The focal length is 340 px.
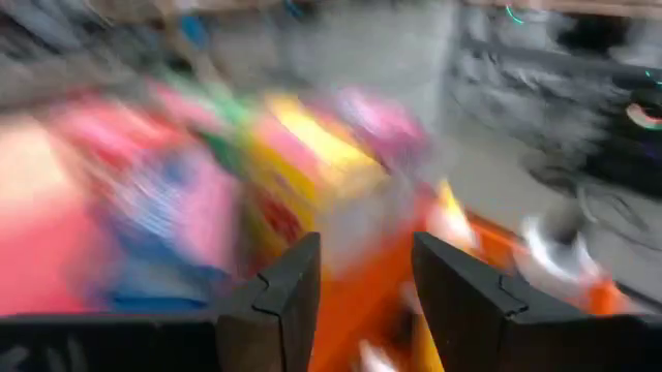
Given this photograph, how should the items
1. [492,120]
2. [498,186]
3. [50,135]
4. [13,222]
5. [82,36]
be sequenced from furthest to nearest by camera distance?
[492,120] → [498,186] → [82,36] → [50,135] → [13,222]

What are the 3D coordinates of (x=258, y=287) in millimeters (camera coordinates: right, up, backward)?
(-15, -20, -68)

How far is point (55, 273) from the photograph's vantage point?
0.709 feet

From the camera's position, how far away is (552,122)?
2113mm

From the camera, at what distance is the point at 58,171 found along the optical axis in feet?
0.966

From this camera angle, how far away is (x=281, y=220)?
0.583 feet

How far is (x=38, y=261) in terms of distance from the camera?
22.1cm

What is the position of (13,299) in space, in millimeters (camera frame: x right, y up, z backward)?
(-193, -67, -201)

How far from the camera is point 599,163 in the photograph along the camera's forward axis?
6.365 ft

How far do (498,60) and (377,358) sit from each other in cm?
253.0

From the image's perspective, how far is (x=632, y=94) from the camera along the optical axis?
178.4cm

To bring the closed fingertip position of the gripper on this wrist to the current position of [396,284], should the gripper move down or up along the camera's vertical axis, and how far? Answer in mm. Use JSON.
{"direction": "down", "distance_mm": 41}

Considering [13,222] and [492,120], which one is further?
[492,120]

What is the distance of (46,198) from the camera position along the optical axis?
26.7 cm

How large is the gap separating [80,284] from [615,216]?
2.045m

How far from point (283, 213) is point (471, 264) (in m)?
0.112

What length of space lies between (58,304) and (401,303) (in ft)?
0.684

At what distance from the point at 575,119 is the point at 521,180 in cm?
72.7

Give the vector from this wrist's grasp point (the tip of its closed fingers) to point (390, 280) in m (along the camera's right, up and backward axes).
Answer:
(0.025, -0.038, -0.097)

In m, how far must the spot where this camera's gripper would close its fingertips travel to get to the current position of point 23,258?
0.248

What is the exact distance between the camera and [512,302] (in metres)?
0.061

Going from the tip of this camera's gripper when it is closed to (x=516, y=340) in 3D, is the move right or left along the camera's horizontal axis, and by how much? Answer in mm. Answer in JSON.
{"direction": "right", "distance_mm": 20}

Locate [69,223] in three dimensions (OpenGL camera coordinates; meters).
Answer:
(-0.198, -0.026, -0.249)

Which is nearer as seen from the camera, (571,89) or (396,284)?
(396,284)

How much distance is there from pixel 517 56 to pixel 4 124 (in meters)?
2.494

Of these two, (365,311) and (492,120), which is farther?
(492,120)

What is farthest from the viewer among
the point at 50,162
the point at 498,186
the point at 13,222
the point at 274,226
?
the point at 498,186
